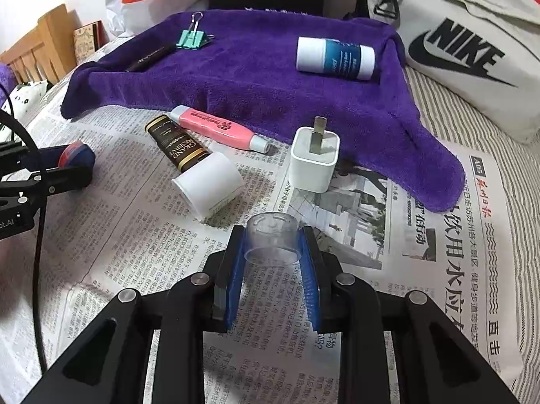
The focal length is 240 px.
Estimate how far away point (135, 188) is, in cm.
14.7
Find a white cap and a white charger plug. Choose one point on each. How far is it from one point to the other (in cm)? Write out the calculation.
White cap: pixel (212, 183), depth ~ 12.1 cm
White charger plug: pixel (314, 152), depth ~ 13.0 cm
Offset across the image ~ 5.6 cm
Depth offset = 13.0 - 12.1 = 0.9 cm
Total distance = sqrt(offset across the image**2 + depth offset**2) = sqrt(5.6**2 + 0.9**2) = 5.7 cm
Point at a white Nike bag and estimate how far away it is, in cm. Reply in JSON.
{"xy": [460, 42], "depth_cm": 18.0}
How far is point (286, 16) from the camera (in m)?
0.280
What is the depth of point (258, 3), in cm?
33.8
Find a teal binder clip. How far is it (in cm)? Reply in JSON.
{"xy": [192, 38], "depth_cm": 27.0}
